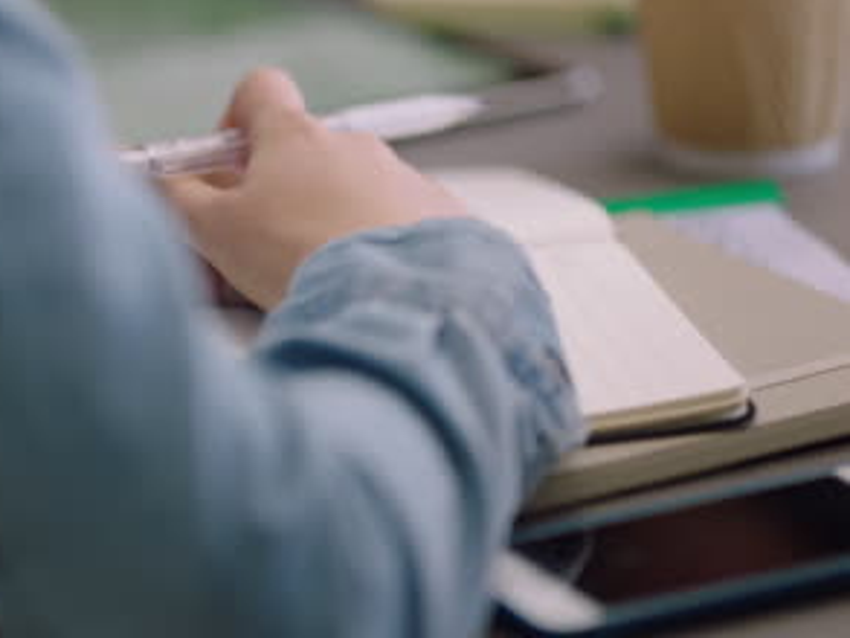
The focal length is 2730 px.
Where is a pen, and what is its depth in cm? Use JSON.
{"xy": [343, 120], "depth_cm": 99.4}
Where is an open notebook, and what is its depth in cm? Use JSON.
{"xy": [607, 308], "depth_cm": 87.6}
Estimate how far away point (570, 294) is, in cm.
88.4
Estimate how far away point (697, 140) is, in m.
1.100
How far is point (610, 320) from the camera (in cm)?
86.8
